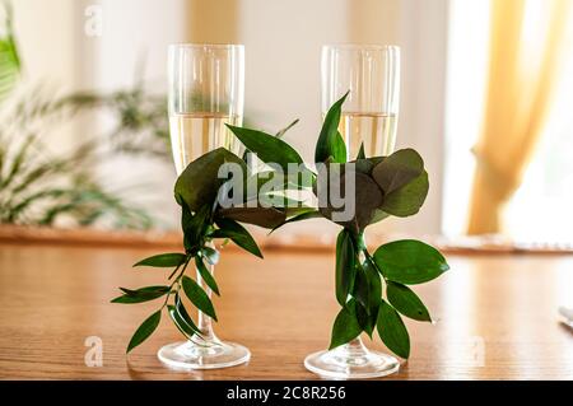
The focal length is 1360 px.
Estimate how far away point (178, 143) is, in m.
0.903
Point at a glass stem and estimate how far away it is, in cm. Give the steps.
Location: (201, 316)
Opposite edges: (205, 262), (208, 341)
Apparent size = √((208 - 205)² + (341 - 262)²) = 79 px
True size ≈ 5.4 cm
Distance = focal length × true size / apparent size = 1360 × 5.4 / 79 = 93.0 cm
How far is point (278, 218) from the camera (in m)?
0.859
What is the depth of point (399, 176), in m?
0.839
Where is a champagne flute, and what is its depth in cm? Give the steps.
Location: (376, 141)
Opposite edges: (353, 378), (366, 47)
Apparent size = √((366 - 353)² + (378 - 47)²) = 331 px
True size ≈ 21.7 cm
Distance = focal length × true size / apparent size = 1360 × 21.7 / 331 = 89.2 cm
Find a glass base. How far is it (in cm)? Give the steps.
Location: (352, 363)
Opposite edges: (304, 362), (399, 363)
Apparent size = √((399 - 304)² + (363 - 362)²) = 95 px
True size ≈ 6.2 cm
Distance = focal length × true size / apparent size = 1360 × 6.2 / 95 = 88.8 cm
